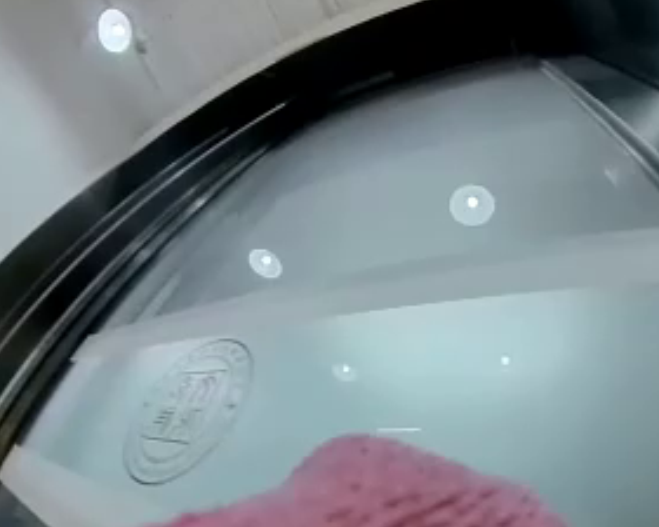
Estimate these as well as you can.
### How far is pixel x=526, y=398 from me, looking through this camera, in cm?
11.5 cm

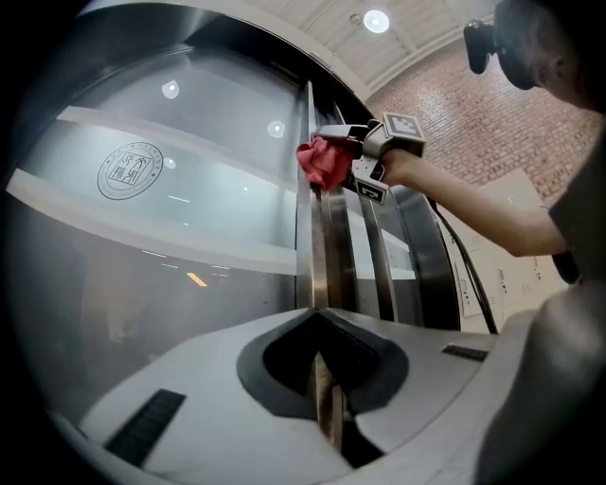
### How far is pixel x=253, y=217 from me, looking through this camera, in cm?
25.2 cm

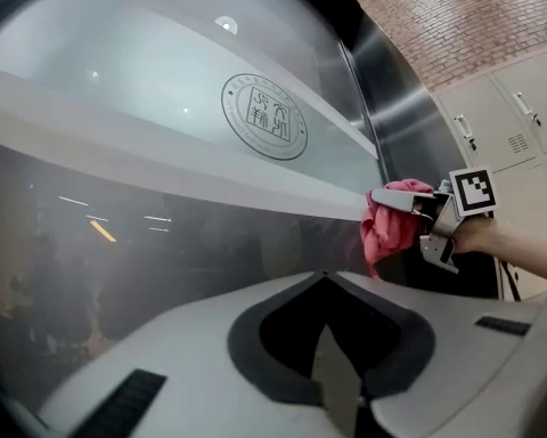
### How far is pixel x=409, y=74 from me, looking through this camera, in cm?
35.6 cm

